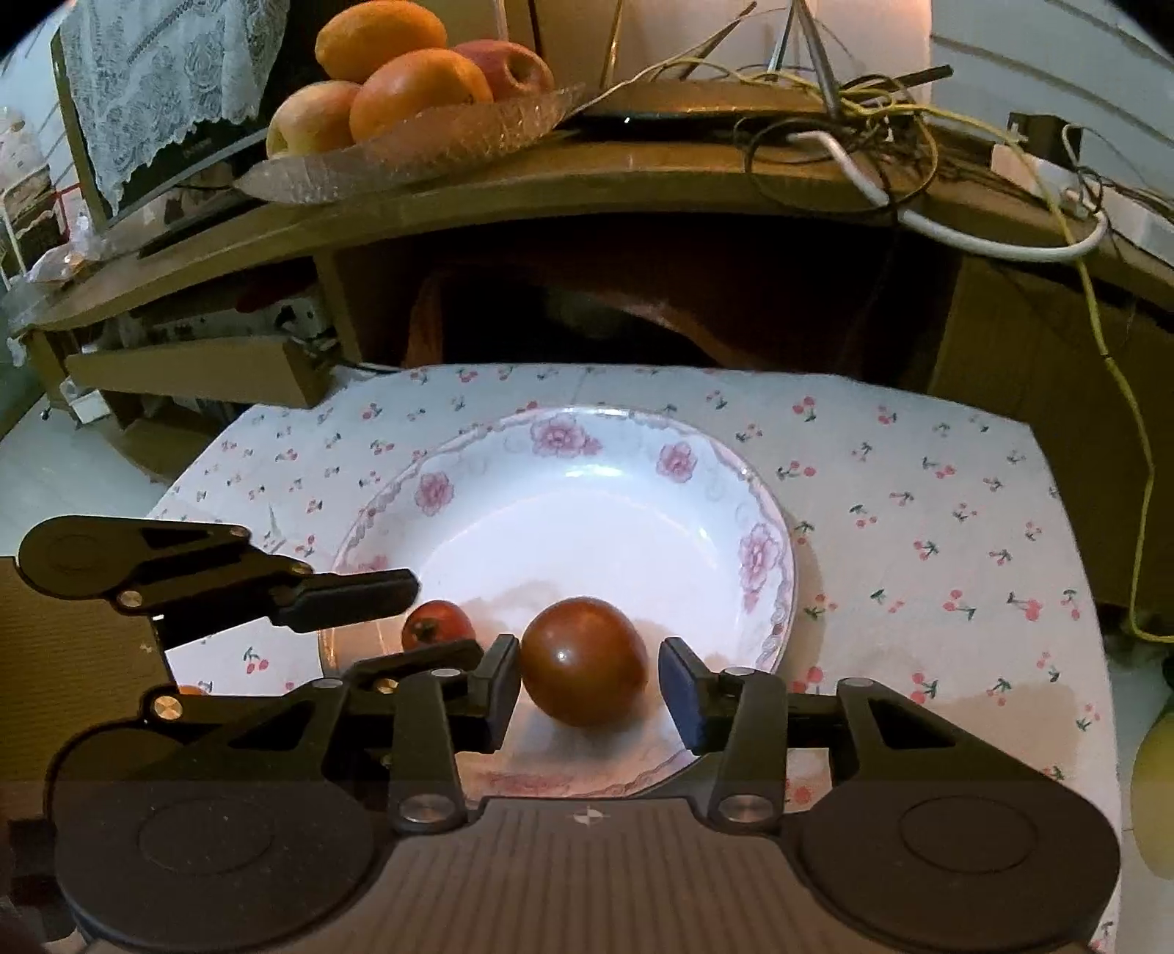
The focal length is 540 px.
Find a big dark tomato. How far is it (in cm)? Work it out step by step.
Pixel: (585, 660)
Edges: (583, 597), (583, 727)
Span in the image = 727 − 597 = 130 px
True span ≈ 3.7 cm
Depth = focal length × true span / span in the image = 540 × 3.7 / 130 = 15.4 cm
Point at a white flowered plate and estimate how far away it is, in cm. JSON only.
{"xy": [625, 508], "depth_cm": 23.8}
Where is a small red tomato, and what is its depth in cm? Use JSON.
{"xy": [438, 621], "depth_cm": 19.1}
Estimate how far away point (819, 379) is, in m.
0.279
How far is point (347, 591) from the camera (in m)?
0.171
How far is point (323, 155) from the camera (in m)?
0.216
